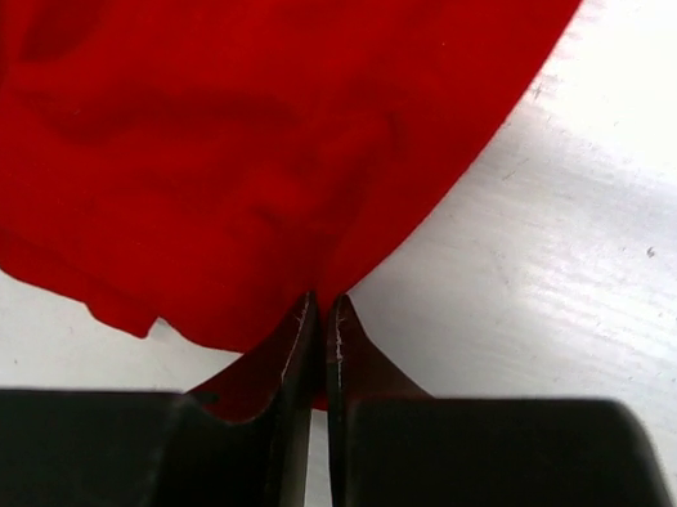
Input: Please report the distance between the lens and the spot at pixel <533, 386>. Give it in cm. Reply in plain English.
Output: The z-distance from the camera to the spot at pixel <533, 386> is 13.9 cm.
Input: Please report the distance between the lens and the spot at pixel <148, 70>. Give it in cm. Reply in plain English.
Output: The z-distance from the camera to the spot at pixel <148, 70> is 13.7 cm.
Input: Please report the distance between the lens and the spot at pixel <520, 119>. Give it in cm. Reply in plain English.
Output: The z-distance from the camera to the spot at pixel <520, 119> is 12.5 cm.
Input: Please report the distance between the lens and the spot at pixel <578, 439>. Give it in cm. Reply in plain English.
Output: The z-distance from the camera to the spot at pixel <578, 439> is 3.3 cm.
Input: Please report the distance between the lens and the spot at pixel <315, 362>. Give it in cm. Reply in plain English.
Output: The z-distance from the camera to the spot at pixel <315, 362> is 9.6 cm.
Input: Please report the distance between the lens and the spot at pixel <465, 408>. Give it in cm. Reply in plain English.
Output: The z-distance from the camera to the spot at pixel <465, 408> is 3.4 cm.
